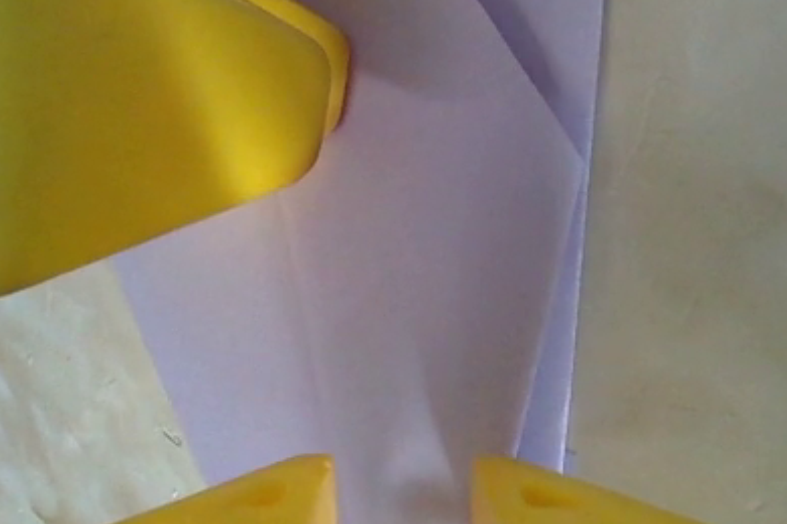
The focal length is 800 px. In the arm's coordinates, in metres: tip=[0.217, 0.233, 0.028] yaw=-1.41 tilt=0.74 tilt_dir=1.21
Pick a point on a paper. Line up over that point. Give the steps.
Paper: at (362, 317)
Going straight down, the gripper lands at: (489, 443)
Offset right in the image ≈ -0.022 m
Offset up in the image ≈ 0.015 m
Image right, in the arm's axes = (cos(yaw), sin(yaw)) = (cos(-1.41), sin(-1.41)) = (0.160, -0.987)
Image up, in the arm's axes = (-sin(yaw), cos(yaw)) = (0.987, 0.160)
Move = offset right × image right + offset up × image up = -0.022 × (0.160, -0.987) + 0.015 × (0.987, 0.160) = (0.011, 0.024) m
Goal = tip + move = (0.217, 0.233) + (0.011, 0.024) = (0.228, 0.257) m
Length of the move = √(0.011² + 0.024²) = 0.026 m
Lined up before the move (within 0.02 m)? 0.026 ≥ 0.02, so no
